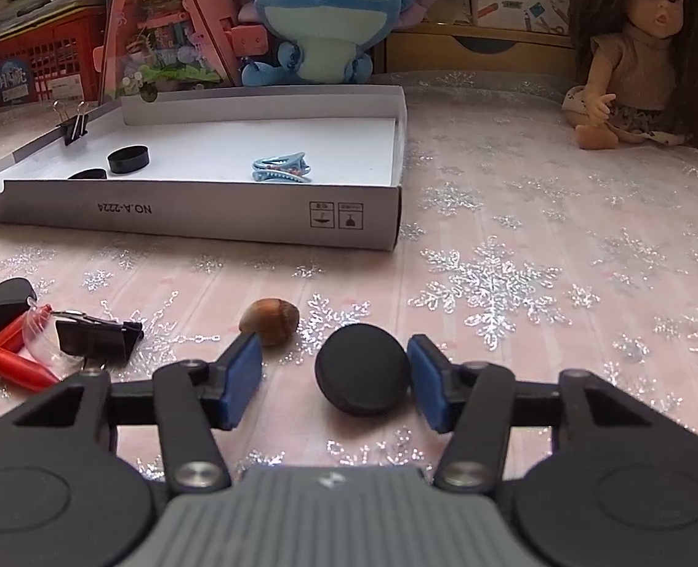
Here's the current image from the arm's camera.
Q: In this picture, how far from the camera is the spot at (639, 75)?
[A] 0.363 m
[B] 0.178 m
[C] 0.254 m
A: [A]
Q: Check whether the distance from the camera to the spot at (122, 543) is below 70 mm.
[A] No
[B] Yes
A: [B]
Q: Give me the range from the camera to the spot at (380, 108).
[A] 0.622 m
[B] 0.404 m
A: [B]
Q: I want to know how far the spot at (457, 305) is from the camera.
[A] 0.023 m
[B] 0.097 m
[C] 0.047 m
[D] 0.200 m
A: [D]
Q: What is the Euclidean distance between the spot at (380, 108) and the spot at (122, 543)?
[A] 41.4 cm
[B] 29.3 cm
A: [A]
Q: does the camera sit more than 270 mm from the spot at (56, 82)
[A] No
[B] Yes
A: [B]
